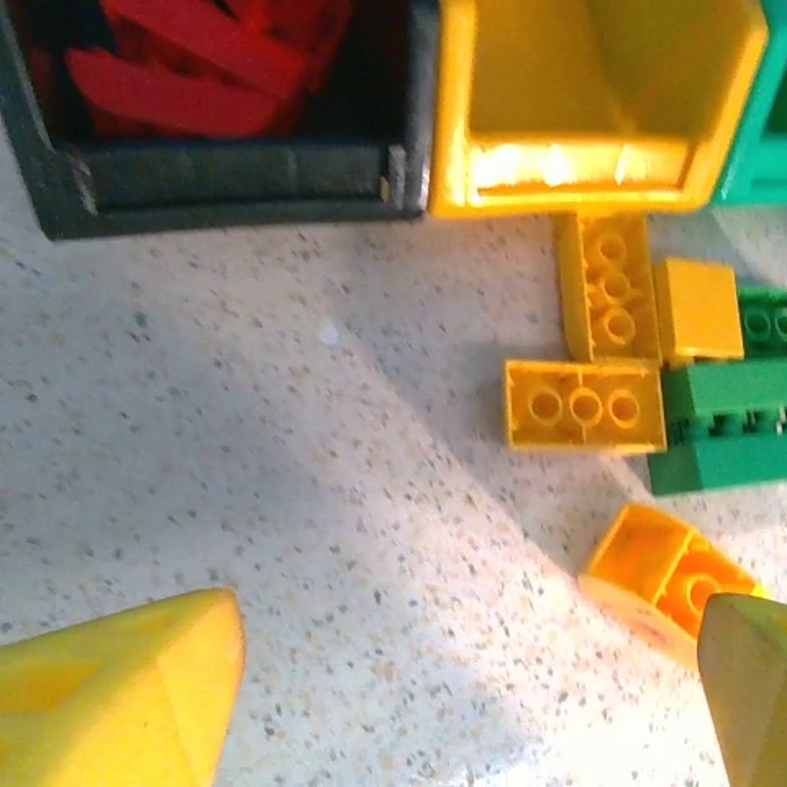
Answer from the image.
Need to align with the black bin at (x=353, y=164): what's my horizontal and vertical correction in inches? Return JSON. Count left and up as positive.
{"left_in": 1.5, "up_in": 1.8}
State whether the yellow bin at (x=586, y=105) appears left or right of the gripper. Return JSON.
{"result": "right"}
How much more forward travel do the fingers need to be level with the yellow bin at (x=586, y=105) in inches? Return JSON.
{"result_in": 9.9}
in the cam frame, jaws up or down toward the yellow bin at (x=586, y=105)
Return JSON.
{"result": "up"}
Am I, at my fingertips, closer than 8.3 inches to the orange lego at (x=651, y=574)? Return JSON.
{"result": true}
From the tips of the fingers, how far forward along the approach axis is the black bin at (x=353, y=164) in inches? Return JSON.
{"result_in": 6.0}
